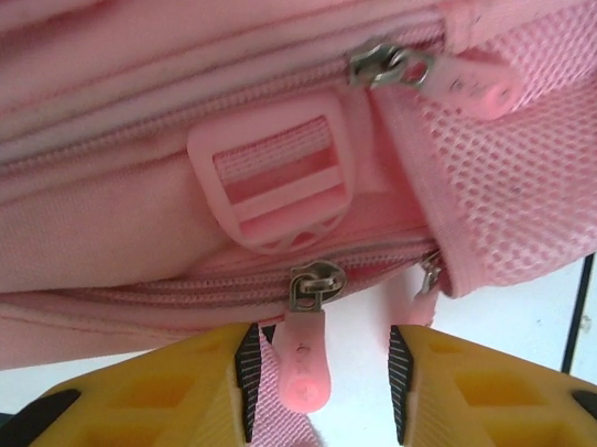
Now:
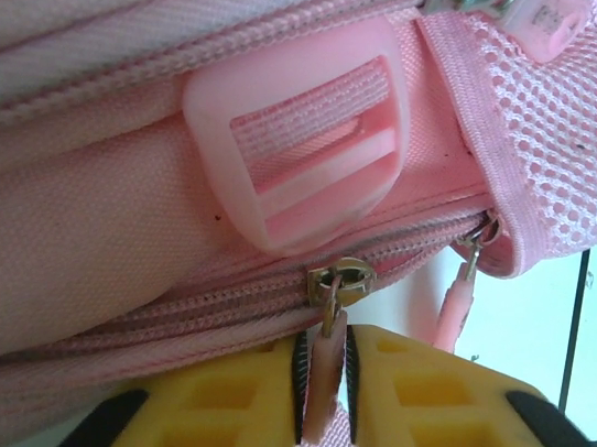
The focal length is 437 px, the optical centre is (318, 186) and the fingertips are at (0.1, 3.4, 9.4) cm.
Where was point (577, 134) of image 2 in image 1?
[518, 180]
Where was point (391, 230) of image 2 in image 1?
[358, 245]
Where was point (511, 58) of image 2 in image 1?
[450, 117]
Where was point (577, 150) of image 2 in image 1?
[516, 193]
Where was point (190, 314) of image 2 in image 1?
[195, 291]
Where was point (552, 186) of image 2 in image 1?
[485, 220]
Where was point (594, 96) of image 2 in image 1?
[542, 149]
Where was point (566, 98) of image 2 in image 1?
[511, 150]
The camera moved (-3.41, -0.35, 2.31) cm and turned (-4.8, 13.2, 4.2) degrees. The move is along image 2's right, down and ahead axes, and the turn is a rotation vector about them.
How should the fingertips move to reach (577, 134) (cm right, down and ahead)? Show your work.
Same point in image 1: (518, 180)
Lens distortion: small
Corrected for the turn = (518, 180) rotated by (4.8, -13.2, -4.2) degrees = (405, 135)
Shift in x = 405 − 577 = -172 px
Pixels from centre = 405 − 318 = 87 px
Depth = (focal length × move right − pixels from centre × move ahead) / shift = (437 × (-3.41) − 87 × 2.31) / (-172) = (-1490.17 − 200.97) / (-172) = -1691.14 / (-172) = 9.8 cm
Right of the camera = (x − centre x) × depth / focal length = (577 − 318) × 9.8 / 437 = 5.8 cm
Down from the camera = (y − centre y) × depth / focal length = (134 − 186) × 9.8 / 437 = -1.2 cm
Offset = (right, down, depth) − fingertips = (5.8, -1.2, 9.8) − (0.1, 3.4, 9.4) = (5.7, -4.6, 0.4) cm
Between the fingers? no
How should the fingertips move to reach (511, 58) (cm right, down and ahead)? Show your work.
Same point in image 1: (450, 117)
Lens distortion: small
Corrected for the turn = (450, 117) rotated by (4.8, -13.2, -4.2) degrees = (340, 77)
Shift in x = 340 − 511 = -171 px
Pixels from centre = 340 − 318 = 22 px
Depth = (focal length × move right − pixels from centre × move ahead) / shift = (437 × (-3.41) − 22 × 2.31) / (-171) = (-1490.17 − 50.82) / (-171) = -1540.99 / (-171) = 9.0 cm
Right of the camera = (x − centre x) × depth / focal length = (511 − 318) × 9.0 / 437 = 4.0 cm
Down from the camera = (y − centre y) × depth / focal length = (58 − 186) × 9.0 / 437 = -2.6 cm
Offset = (right, down, depth) − fingertips = (4.0, -2.6, 9.0) − (0.1, 3.4, 9.4) = (3.9, -6.0, -0.4) cm
Between the fingers? no
